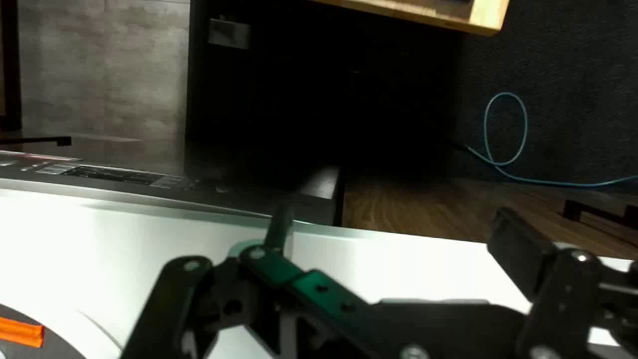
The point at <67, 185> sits 427 mm from the camera.
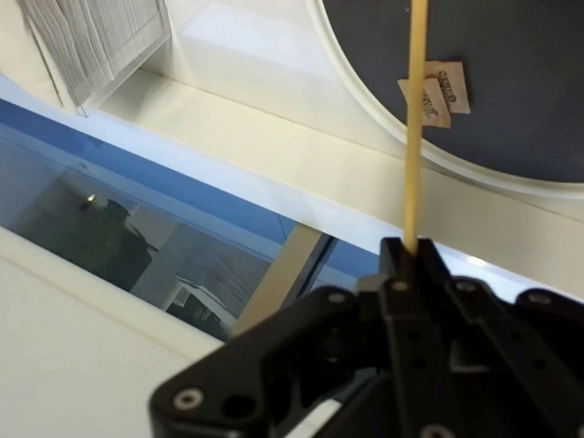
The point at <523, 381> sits 80 mm from the camera.
